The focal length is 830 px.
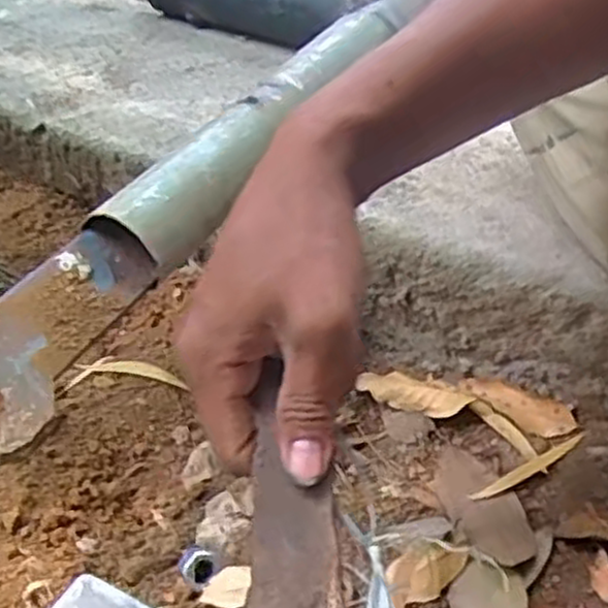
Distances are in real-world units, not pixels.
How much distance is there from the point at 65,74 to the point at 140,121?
0.10 meters

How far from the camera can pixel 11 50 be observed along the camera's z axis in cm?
72.8

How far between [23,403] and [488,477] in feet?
1.03

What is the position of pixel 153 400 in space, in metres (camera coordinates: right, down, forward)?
(-0.105, 0.067, 0.569)

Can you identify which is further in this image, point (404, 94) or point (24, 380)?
point (24, 380)

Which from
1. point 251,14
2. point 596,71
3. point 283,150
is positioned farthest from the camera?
point 251,14

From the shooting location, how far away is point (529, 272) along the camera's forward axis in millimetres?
533

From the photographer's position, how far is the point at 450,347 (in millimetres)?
591

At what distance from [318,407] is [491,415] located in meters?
0.29

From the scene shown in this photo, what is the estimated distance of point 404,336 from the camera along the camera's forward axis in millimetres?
602

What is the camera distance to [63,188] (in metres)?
0.67

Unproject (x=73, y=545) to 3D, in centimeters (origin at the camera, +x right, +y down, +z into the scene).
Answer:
(-13.5, 14.2, 47.5)

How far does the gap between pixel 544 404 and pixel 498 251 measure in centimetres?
11.3

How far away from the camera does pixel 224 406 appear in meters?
0.33

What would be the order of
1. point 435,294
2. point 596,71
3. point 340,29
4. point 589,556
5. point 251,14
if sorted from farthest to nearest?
1. point 251,14
2. point 340,29
3. point 435,294
4. point 589,556
5. point 596,71

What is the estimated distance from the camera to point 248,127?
1.758 feet

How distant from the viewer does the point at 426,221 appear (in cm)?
56.2

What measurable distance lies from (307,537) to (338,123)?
165mm

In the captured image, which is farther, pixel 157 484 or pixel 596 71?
pixel 157 484

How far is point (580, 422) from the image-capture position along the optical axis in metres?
0.57

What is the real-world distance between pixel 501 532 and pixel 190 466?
20.2 centimetres

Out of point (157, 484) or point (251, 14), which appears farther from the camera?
point (251, 14)

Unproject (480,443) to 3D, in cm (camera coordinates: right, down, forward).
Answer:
(12.1, 9.6, 57.2)
